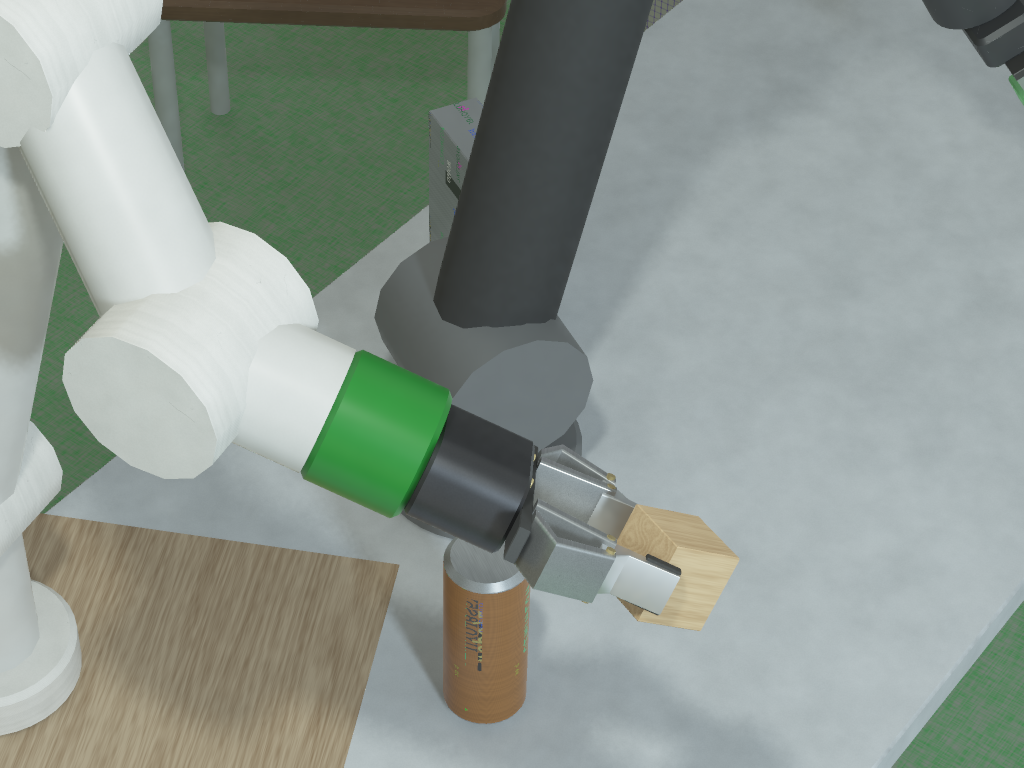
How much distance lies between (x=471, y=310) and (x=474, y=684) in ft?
0.78

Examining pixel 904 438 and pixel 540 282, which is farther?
pixel 904 438

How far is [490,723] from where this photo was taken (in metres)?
1.48

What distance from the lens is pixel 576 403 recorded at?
155.5cm

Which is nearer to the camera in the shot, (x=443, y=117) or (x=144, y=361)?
(x=144, y=361)

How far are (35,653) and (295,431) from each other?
18.17 inches

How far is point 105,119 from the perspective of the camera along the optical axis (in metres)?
1.08

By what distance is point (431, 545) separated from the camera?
5.244 feet

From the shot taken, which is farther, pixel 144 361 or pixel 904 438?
pixel 904 438

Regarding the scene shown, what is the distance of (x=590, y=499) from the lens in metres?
1.16

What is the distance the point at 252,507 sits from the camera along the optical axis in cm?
162.0

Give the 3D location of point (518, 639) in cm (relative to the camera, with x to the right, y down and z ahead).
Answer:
(0.4, 15.6, 144.1)

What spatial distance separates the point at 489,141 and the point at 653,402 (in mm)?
329

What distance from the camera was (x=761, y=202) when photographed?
1.87 metres

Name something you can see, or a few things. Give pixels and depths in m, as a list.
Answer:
- block [684, 553]: 1.108 m

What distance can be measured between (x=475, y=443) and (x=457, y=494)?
0.03 m

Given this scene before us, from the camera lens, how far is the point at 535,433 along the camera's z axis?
155.7 centimetres

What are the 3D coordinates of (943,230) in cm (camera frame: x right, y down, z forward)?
(33.9, -12.1, 184.9)
